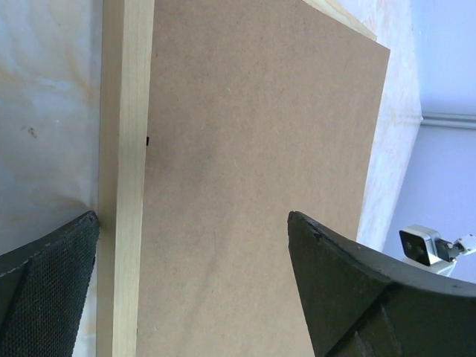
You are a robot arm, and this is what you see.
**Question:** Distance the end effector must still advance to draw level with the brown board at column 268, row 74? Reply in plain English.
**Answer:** Something like 11.8 centimetres.

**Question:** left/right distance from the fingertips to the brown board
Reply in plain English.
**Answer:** 5.2 centimetres to the right, approximately.

